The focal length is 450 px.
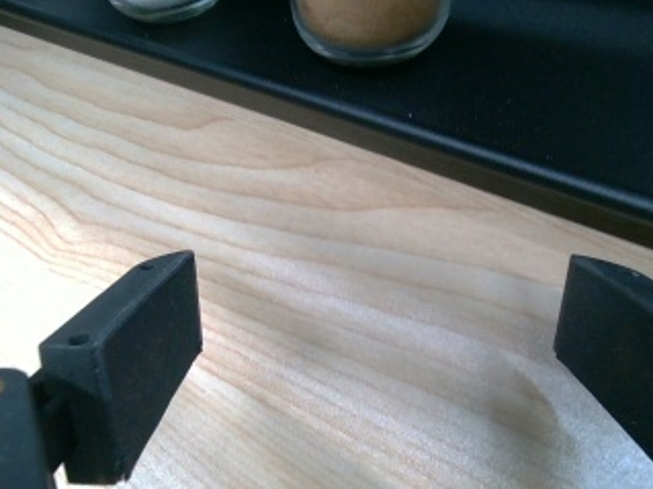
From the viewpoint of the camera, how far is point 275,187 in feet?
0.427

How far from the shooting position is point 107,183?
138 mm

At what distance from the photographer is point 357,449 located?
89mm

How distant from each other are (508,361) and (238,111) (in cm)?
11.3

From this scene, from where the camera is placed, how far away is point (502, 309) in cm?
10.0

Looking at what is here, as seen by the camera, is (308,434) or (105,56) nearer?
(308,434)

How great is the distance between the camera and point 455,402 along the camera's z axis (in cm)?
9.1

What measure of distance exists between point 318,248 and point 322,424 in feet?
0.143

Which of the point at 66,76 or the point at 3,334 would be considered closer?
the point at 3,334

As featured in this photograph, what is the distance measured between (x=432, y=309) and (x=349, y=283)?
2.1cm

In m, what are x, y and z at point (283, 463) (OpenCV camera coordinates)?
(-0.009, 0.044, 0.090)

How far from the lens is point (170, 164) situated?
5.50 inches

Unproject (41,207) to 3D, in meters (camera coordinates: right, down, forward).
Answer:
(-0.086, -0.011, 0.136)

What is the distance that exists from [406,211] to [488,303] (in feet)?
0.106

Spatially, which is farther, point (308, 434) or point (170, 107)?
point (170, 107)

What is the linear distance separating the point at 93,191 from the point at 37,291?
0.034 meters

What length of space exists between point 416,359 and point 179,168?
0.299ft

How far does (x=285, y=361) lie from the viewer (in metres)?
0.102

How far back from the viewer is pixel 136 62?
167mm

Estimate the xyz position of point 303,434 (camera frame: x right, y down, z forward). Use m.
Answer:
(-0.005, 0.039, 0.092)

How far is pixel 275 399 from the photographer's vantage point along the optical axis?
0.097m
